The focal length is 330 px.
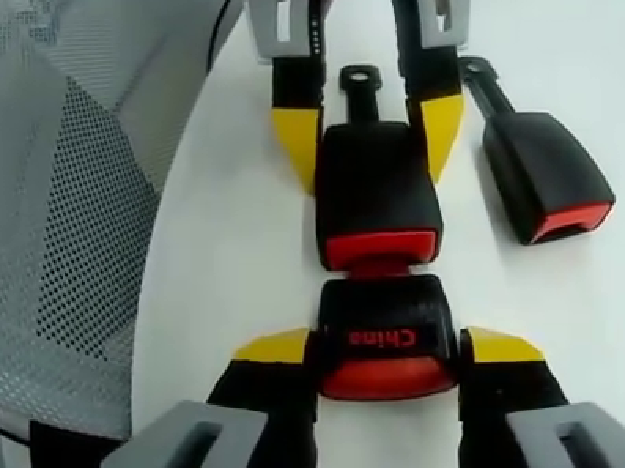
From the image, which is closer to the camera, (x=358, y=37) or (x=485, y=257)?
(x=485, y=257)

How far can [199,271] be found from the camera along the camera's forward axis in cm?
16.8

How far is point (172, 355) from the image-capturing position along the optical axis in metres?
0.147

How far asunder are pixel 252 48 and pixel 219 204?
175 millimetres

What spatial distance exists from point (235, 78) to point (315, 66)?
15.3 centimetres

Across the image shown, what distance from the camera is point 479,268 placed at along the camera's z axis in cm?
14.6

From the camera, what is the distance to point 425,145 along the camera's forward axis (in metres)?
0.148

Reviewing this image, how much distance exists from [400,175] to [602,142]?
0.589 feet

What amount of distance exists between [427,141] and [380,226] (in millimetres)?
51

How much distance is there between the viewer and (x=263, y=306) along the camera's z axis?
0.154m

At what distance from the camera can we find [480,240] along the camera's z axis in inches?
6.03

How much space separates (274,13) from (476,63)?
0.170 m

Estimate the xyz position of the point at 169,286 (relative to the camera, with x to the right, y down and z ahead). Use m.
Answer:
(-0.077, 0.029, 0.166)

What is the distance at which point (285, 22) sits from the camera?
11.7 centimetres

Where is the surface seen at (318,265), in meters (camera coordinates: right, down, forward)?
(0.003, 0.015, 0.160)

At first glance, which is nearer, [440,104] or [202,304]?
[440,104]

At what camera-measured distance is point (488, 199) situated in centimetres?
16.4

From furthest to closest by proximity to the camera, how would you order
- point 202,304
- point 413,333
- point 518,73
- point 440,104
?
1. point 518,73
2. point 202,304
3. point 440,104
4. point 413,333

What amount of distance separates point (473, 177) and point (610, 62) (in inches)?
10.15

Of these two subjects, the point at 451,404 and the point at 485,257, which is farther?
the point at 485,257

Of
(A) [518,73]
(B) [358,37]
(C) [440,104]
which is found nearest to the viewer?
(C) [440,104]

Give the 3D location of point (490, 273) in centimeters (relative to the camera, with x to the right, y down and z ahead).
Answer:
(8.4, 2.1, 14.4)

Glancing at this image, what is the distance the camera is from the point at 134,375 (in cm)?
14.3
